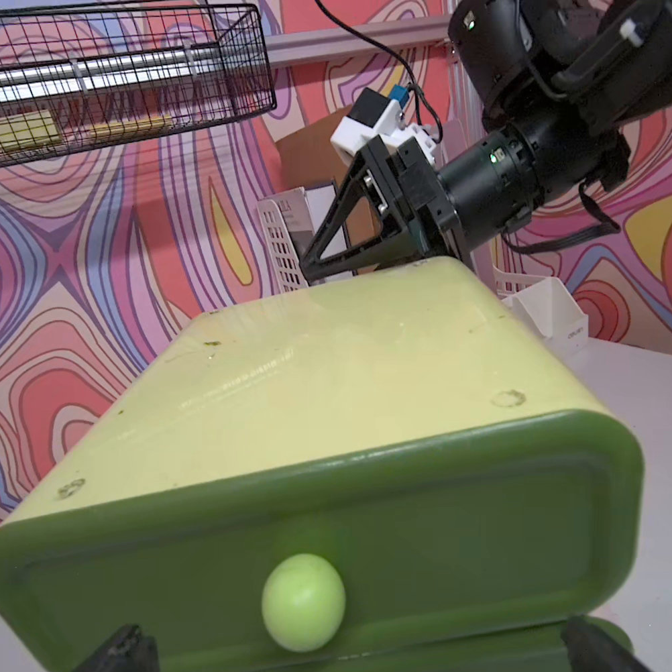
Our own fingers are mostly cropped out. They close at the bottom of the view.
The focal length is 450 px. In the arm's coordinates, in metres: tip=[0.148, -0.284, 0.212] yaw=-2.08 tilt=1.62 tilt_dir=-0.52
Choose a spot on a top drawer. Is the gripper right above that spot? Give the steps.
Top drawer: pixel (475, 544)
Going straight down, the gripper lands: below the picture
Gap right in the picture ≈ 0.034 m
Gap up in the picture ≈ 0.034 m
Picture right, in the arm's axes = (cos(yaw), sin(yaw)) = (cos(-2.08), sin(-2.08)) = (-0.487, -0.873)
Picture up, in the arm's axes = (-sin(yaw), cos(yaw)) = (0.873, -0.487)
Move = gap right × picture right + gap up × picture up = 0.034 × (-0.487, -0.873) + 0.034 × (0.873, -0.487) = (0.013, -0.046) m
Target = tip + move = (0.148, -0.284) + (0.013, -0.046) = (0.161, -0.330) m
Length of the move = √(0.013² + (-0.046)²) = 0.048 m
Lined up (within 0.02 m)? 0.048 ≥ 0.02, so no
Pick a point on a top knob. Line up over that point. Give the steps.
Top knob: pixel (302, 603)
Going straight down, the gripper lands: below the picture
Gap right in the picture ≈ -0.015 m
Gap up in the picture ≈ 0.023 m
Picture right, in the arm's axes = (cos(yaw), sin(yaw)) = (cos(-2.08), sin(-2.08)) = (-0.487, -0.873)
Picture up, in the arm's axes = (-sin(yaw), cos(yaw)) = (0.873, -0.487)
Move = gap right × picture right + gap up × picture up = -0.015 × (-0.487, -0.873) + 0.023 × (0.873, -0.487) = (0.027, 0.002) m
Target = tip + move = (0.148, -0.284) + (0.027, 0.002) = (0.175, -0.282) m
Length of the move = √(0.027² + 0.002²) = 0.027 m
Lined up already (within 0.02 m)? 0.027 ≥ 0.02, so no
